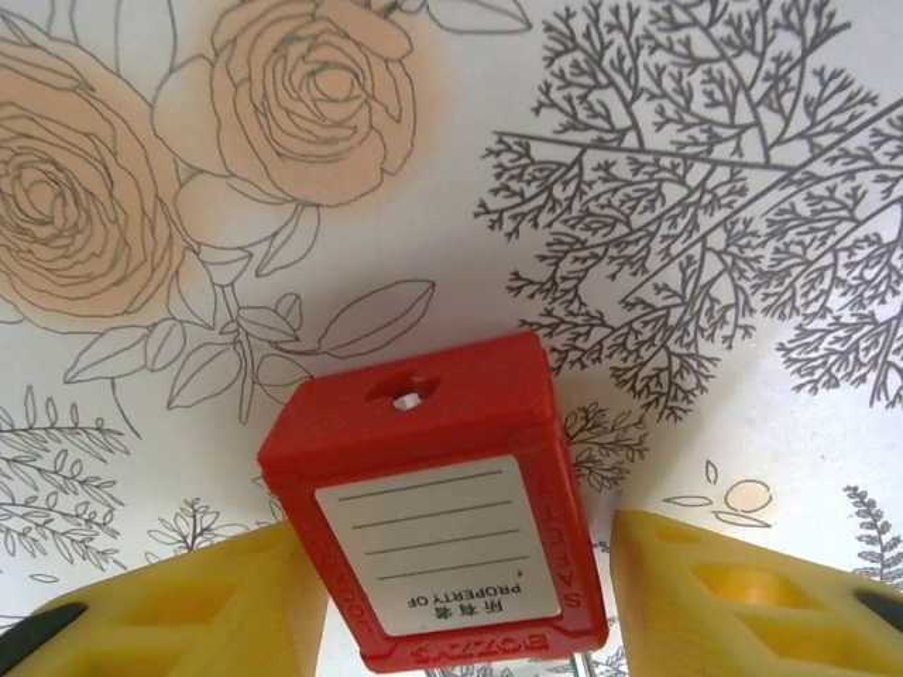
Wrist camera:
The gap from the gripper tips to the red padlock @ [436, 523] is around 2.9 cm.
